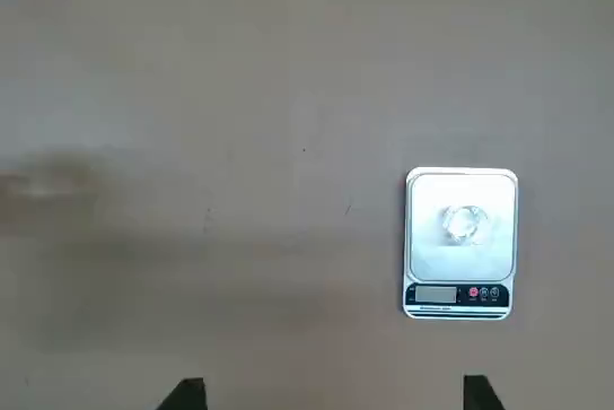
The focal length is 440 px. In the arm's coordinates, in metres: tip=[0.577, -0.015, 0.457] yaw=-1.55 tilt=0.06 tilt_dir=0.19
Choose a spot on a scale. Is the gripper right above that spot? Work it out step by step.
Scale: at (459, 245)
Where the gripper would land: (360, 245)
Gap right in the image ≈ 0.129 m
Gap up in the image ≈ 0.001 m
Image right, in the arm's axes = (cos(yaw), sin(yaw)) = (cos(-1.55), sin(-1.55)) = (0.021, -1.000)
Image up, in the arm's axes = (-sin(yaw), cos(yaw)) = (1.000, 0.021)
Move = gap right × image right + gap up × image up = 0.129 × (0.021, -1.000) + 0.001 × (1.000, 0.021) = (0.004, -0.129) m
Target = tip + move = (0.577, -0.015) + (0.004, -0.129) = (0.581, -0.144) m
Distance to move = √(0.004² + (-0.129)²) = 0.129 m
Lined up (within 0.02 m)? 0.129 ≥ 0.02, so no
